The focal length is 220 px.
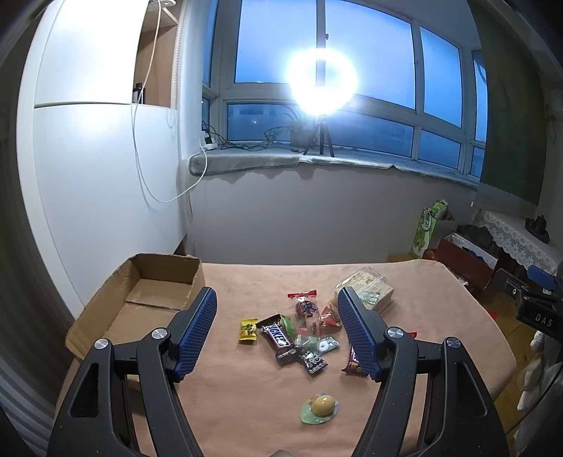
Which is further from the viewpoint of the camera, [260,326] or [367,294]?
[367,294]

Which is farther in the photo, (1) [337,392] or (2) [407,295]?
(2) [407,295]

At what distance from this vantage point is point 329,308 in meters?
0.332

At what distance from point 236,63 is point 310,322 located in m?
1.631

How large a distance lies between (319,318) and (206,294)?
0.836ft

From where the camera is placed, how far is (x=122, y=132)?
0.372 metres

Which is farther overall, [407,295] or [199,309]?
[407,295]

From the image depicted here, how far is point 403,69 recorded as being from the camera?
1.190 m

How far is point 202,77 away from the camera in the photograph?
0.824 meters

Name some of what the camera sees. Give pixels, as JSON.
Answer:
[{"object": "ring light", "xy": [322, 82]}]

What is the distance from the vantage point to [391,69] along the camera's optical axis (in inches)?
47.33

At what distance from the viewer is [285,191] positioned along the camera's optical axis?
82.9 cm

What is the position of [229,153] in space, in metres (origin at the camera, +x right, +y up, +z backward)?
(-0.187, 0.315, -0.805)

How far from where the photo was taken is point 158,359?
59mm

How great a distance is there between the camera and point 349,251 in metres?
0.963

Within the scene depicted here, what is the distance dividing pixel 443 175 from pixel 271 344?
1.142 m

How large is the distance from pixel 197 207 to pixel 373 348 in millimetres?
864

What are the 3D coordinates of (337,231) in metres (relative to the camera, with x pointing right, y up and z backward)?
(0.264, 0.007, -0.915)
